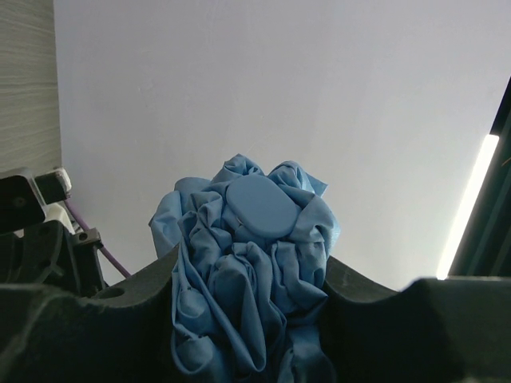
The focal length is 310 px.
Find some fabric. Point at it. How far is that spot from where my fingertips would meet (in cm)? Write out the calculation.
Where the fingertips would meet: pixel (249, 231), depth ≈ 14.9 cm
Fabric: pixel (249, 298), depth ≈ 7.0 cm
Ahead = object depth − fingertip depth = 7.0 − 14.9 = -7.9 cm
Right of the fingertips ≈ 0.2 cm
Down from the fingertips ≈ 0.5 cm
Distance = √(ahead² + right² + down²) = √((-7.9)² + 0.2² + 0.5²) = 7.9 cm
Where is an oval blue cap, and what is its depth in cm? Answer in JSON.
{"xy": [263, 207], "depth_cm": 8.4}
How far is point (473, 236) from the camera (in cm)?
277.9
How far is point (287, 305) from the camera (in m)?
0.07
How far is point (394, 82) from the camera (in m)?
0.65
